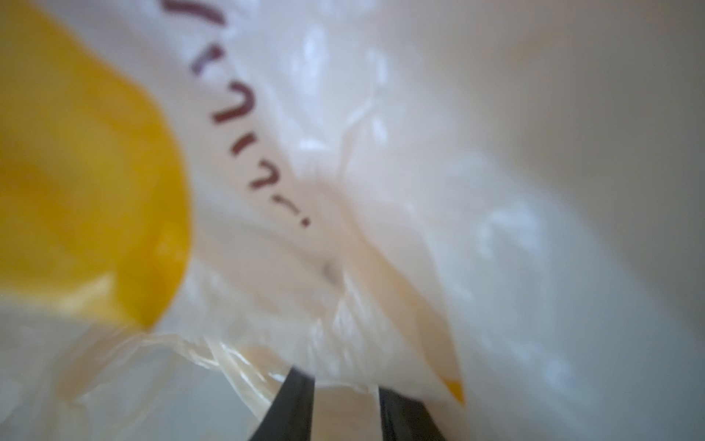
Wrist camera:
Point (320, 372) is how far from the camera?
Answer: 9.2 centimetres
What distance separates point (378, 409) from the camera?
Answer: 11.0 centimetres
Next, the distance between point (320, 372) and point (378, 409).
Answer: 3.9 centimetres
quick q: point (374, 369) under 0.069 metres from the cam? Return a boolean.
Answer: false
